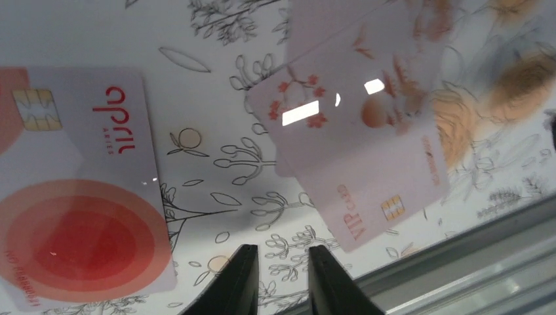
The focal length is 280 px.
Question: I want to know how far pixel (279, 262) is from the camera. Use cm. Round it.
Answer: 8

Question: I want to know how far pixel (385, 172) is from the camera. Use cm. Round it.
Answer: 11

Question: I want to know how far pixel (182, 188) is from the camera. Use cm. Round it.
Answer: 9

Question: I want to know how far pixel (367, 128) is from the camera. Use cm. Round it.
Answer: 10

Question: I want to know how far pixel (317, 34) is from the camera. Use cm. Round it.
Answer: 8

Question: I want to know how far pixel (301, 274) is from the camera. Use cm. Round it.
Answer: 7

